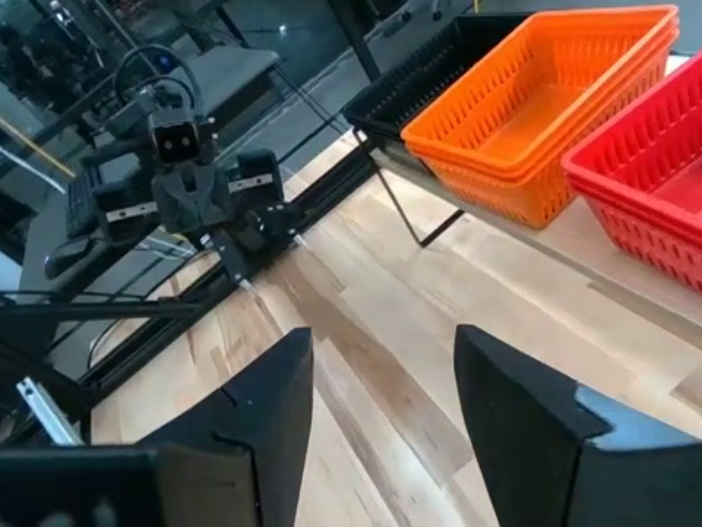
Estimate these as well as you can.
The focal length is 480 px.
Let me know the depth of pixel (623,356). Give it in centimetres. approximately 39.7 centimetres
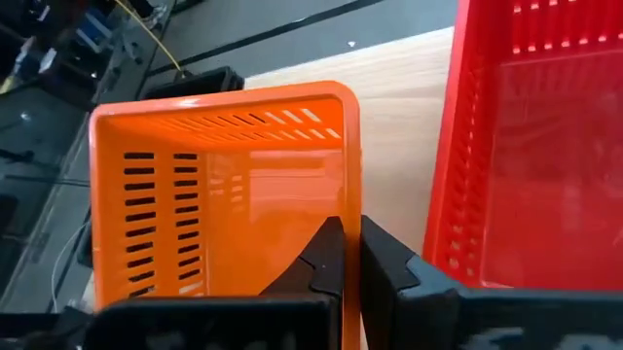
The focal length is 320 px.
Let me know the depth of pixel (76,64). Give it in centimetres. approximately 250.4 centimetres
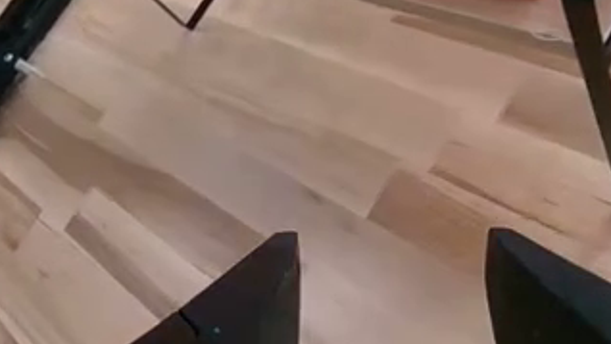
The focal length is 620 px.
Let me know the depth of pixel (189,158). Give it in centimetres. approximately 50.9 centimetres
